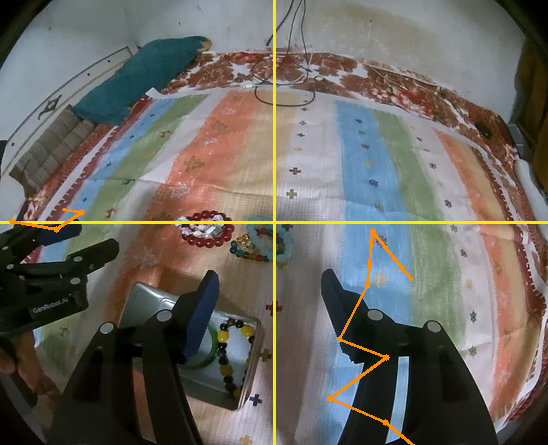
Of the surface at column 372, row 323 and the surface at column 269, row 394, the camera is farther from the surface at column 269, row 394.
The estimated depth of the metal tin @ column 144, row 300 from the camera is 7.5 inches.
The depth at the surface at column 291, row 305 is 9.2 inches.
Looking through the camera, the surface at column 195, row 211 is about 12.1 inches away.
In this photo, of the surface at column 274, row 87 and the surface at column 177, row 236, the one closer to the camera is the surface at column 177, row 236.
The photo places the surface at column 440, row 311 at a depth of 8.3 inches.
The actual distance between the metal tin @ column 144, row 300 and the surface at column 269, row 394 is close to 6.8 inches.
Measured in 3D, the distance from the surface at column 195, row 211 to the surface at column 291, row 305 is 7.7 inches.
